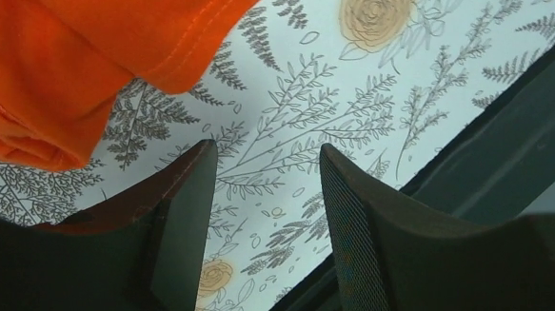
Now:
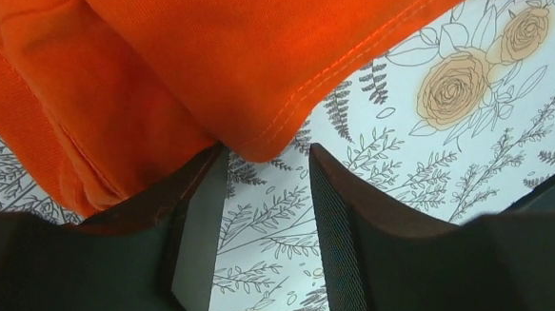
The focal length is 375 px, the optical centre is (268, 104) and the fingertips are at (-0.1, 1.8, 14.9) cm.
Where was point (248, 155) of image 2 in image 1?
[164, 84]
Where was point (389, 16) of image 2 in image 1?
out of view
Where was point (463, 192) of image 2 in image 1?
[411, 117]
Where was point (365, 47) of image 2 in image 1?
out of view
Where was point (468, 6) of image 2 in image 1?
out of view
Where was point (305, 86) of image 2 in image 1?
[207, 8]
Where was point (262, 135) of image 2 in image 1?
[169, 60]
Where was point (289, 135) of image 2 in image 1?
[202, 60]
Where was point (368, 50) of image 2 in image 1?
out of view
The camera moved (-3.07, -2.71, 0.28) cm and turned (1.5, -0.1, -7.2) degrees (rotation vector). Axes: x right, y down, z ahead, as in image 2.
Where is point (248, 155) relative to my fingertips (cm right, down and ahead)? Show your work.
Match in image 1: (164, 84)
Lens distortion: small
With the camera's turn undone = (164, 84) rotated by (-1.5, 0.1, 7.2) degrees = (168, 81)
Parallax in x = 168 - 248 = -80 px
Pixels from centre = 168 - 268 = -100 px
Depth = (focal length × move right - pixels from centre × move ahead) / parallax = (375 × (-3.07) - (-100) × 0.28) / (-80) = (-1151.25 - (-28)) / (-80) = -1123.25 / (-80) = 14.0 cm
Right of the camera = (x - centre x) × depth / focal length = (248 - 268) × 14.0 / 375 = -0.7 cm
Down from the camera = (y - centre y) × depth / focal length = (155 - 104) × 14.0 / 375 = 1.9 cm
From the fingertips = (right, down, depth) - fingertips = (-0.7, 1.9, 14.0) - (-0.1, 1.8, 14.9) = (-0.6, 0.1, -0.9) cm
Is that point where the fingertips would close? yes
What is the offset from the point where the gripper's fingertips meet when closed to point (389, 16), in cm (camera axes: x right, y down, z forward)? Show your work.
Match in image 1: out of view, so can't triangulate
Depth by eye ≈ 13.0 cm
Right of the camera = (x - centre x) × depth / focal length = (389 - 268) × 13.0 / 375 = 4.2 cm
Down from the camera = (y - centre y) × depth / focal length = (16 - 104) × 13.0 / 375 = -3.1 cm
From the fingertips = (right, down, depth) - fingertips = (4.2, -3.1, 13.0) - (-0.1, 1.8, 14.9) = (4.3, -4.9, -1.9) cm
Is that point where the fingertips would close? no
